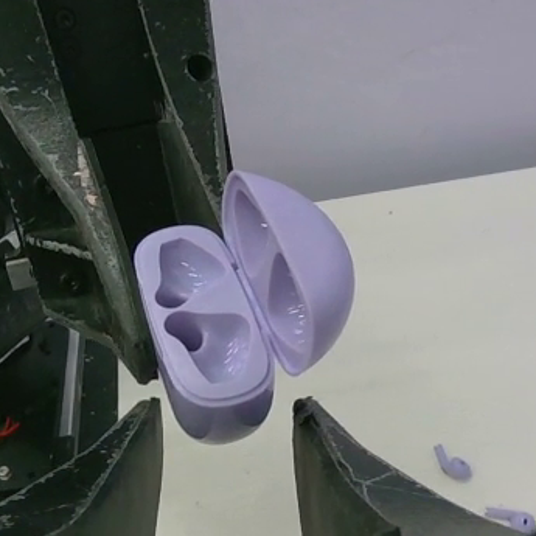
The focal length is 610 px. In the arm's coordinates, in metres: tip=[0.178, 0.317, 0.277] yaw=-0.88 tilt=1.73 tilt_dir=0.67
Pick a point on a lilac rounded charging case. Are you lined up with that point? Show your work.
Lilac rounded charging case: at (213, 333)
Going straight down, the gripper lands at: (228, 410)
Offset right in the picture ≈ 0.000 m
Offset up in the picture ≈ -0.008 m (measured in the arm's xy plane; from this camera angle, the point appears above the landing spot)
Picture right, in the arm's axes = (cos(yaw), sin(yaw)) = (cos(-0.88), sin(-0.88)) = (0.637, -0.771)
Picture up, in the arm's axes = (-sin(yaw), cos(yaw)) = (0.771, 0.637)
Move = offset right × picture right + offset up × picture up = 0.000 × (0.637, -0.771) + (-0.008) × (0.771, 0.637) = (-0.006, -0.005) m
Target = tip + move = (0.178, 0.317) + (-0.006, -0.005) = (0.172, 0.312) m
Distance to move = √((-0.006)² + (-0.005)²) = 0.008 m
Lined up (within 0.02 m)? 0.008 < 0.02, so yes
